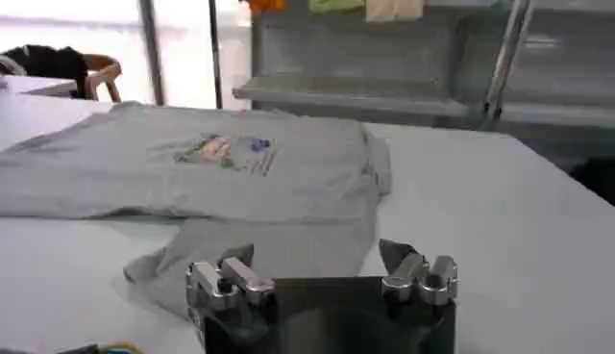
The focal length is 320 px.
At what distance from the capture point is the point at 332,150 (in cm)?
53.8

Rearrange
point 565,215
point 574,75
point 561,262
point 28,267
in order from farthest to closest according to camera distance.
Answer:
point 574,75, point 565,215, point 561,262, point 28,267

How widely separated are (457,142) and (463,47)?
982 mm

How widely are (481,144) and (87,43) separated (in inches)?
89.28

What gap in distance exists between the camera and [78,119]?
63.3cm

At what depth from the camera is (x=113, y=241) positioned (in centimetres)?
30.4

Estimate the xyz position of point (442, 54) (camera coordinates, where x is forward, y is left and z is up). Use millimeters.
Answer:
(1422, -590, 578)

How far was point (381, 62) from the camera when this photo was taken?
1.472 metres

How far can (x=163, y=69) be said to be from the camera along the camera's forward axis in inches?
74.20

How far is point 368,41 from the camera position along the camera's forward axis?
4.733 ft

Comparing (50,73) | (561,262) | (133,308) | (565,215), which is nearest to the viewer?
(133,308)

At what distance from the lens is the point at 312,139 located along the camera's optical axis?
1.913ft

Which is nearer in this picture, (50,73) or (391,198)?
(391,198)

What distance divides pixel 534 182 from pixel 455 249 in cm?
24.7

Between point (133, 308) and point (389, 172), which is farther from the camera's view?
point (389, 172)

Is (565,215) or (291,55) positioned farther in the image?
(291,55)

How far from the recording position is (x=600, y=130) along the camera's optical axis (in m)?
1.423

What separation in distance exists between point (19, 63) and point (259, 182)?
1928 mm

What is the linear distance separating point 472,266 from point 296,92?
1.041 m

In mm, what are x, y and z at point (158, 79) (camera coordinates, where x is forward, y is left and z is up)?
(1907, 924, 624)

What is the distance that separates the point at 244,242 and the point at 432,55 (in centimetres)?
142.6

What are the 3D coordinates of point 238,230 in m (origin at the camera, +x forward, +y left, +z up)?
(0.328, 0.075, -0.048)

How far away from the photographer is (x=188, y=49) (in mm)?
1805
